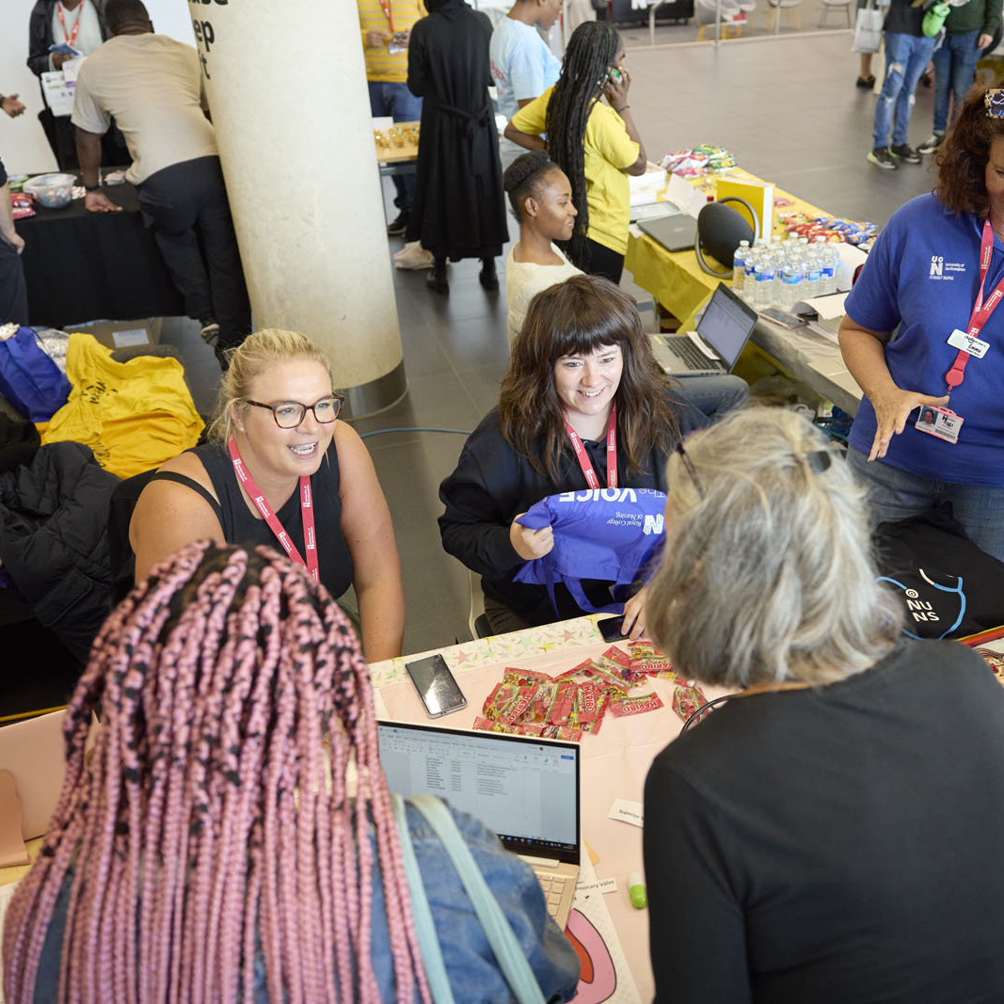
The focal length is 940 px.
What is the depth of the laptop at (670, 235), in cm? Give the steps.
Edges: (642, 231), (696, 220)
True span ≈ 25.0 cm
Span in the image = √((696 - 642)² + (231 - 220)²) = 55 px
Depth = focal length · true span / span in the image = 940 · 25.0 / 55 = 427.3 cm
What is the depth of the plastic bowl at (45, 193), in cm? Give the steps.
Edges: (22, 187), (75, 187)
True span ≈ 27.6 cm
Span in the image = 75 - 22 = 53 px
Depth = focal length · true span / span in the image = 940 · 27.6 / 53 = 489.5 cm
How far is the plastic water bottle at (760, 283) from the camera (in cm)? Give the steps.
Edges: (763, 252), (760, 309)
True span ≈ 22.1 cm
Span in the image = √((763 - 760)² + (309 - 252)²) = 57 px
Depth = focal length · true span / span in the image = 940 · 22.1 / 57 = 364.5 cm
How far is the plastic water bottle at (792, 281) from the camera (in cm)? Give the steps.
Edges: (790, 251), (789, 311)
True span ≈ 23.2 cm
Span in the image = √((790 - 789)² + (311 - 251)²) = 60 px
Depth = focal length · true span / span in the image = 940 · 23.2 / 60 = 363.5 cm
